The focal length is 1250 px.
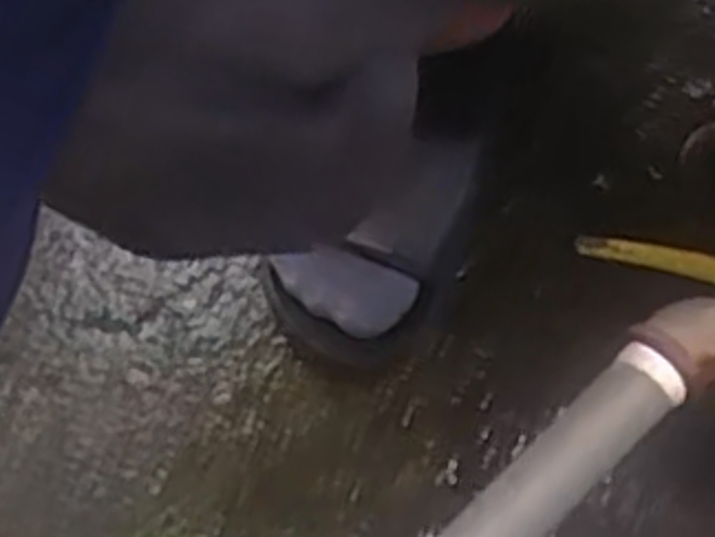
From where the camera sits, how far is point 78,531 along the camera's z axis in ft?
2.13

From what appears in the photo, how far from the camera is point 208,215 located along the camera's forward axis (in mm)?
378

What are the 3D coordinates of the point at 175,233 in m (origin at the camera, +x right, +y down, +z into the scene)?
(-0.053, -0.010, 0.375)

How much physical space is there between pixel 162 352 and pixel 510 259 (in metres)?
0.19

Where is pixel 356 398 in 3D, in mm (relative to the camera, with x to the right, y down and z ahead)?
(0, 69, 665)

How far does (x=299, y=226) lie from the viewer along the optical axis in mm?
400

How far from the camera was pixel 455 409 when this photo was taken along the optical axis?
65.8 centimetres

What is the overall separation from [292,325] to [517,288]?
0.12 metres

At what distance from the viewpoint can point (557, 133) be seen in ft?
2.33

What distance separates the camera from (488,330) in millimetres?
672

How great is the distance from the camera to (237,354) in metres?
0.68

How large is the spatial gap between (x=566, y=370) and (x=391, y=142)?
295 mm

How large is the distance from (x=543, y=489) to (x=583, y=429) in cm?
2.5

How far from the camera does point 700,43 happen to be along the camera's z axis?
2.428ft

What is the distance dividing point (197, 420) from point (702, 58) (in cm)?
36.2

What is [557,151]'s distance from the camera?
0.71 metres

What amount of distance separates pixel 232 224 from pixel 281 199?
0.02 m

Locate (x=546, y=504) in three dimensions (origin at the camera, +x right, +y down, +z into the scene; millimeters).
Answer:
(63, 78, 413)

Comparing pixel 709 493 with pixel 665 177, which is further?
pixel 665 177
